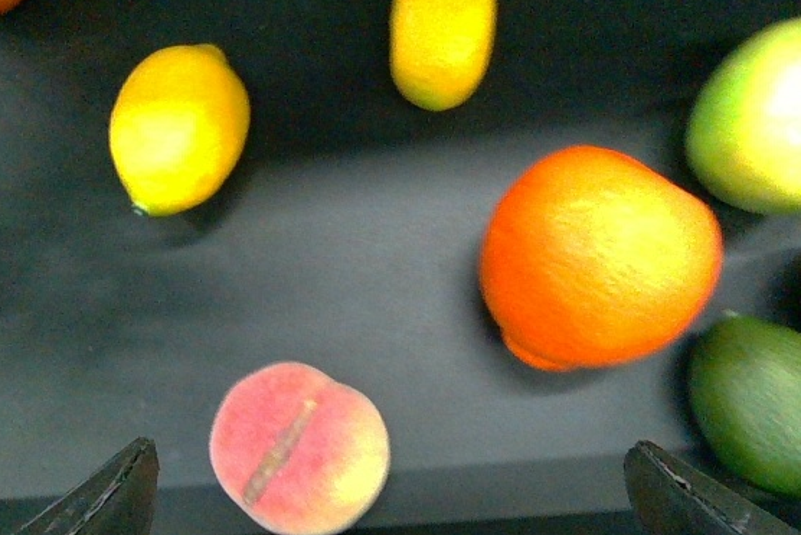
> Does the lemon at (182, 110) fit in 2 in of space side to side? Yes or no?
no
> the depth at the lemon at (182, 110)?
The depth is 28.8 cm.
